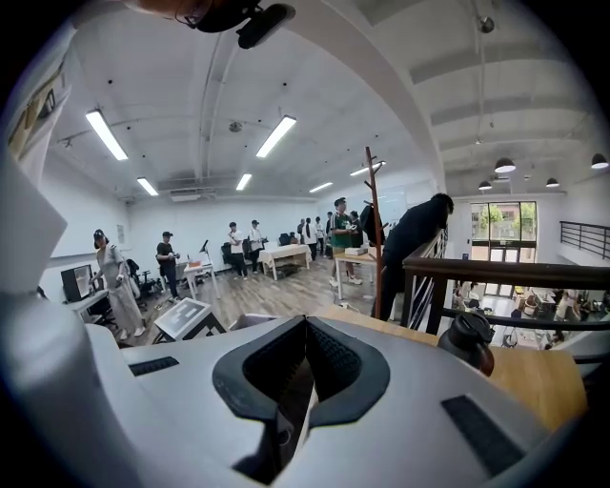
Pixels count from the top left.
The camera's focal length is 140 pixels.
Which has the larger depth value, the spot at column 318, row 276 or the spot at column 381, row 305?
spot at column 318, row 276
If you stretched a string from the spot at column 183, row 211 straight to the spot at column 381, row 305, how long would it be (m)?
5.85
What's farther from the viewpoint: the spot at column 183, row 211 or the spot at column 191, row 172?
spot at column 183, row 211
Can you see whether the spot at column 365, row 292 or the spot at column 280, row 186 is farther from the camera?
spot at column 280, row 186
Estimate the camera's range to the spot at column 319, row 162. Use m.
4.68
Taking depth into account, what's the distance between the spot at column 365, row 292 and the spot at column 280, row 186 (m)?
4.97
